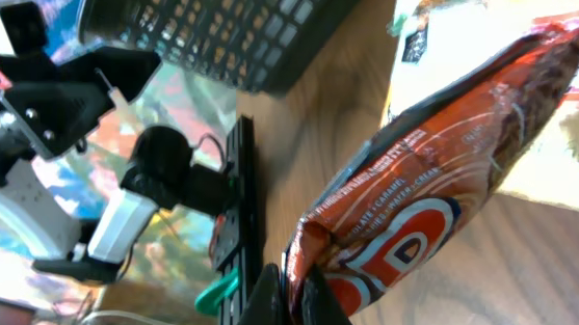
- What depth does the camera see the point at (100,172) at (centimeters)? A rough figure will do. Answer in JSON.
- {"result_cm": 108}
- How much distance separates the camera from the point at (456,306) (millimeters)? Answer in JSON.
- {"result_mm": 175}
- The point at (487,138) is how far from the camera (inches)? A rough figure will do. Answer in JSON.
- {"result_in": 4}
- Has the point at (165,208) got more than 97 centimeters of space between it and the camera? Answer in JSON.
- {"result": false}
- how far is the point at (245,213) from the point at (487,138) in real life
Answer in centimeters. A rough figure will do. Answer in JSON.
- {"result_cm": 35}
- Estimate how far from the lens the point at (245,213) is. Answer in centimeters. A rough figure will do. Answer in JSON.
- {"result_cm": 42}
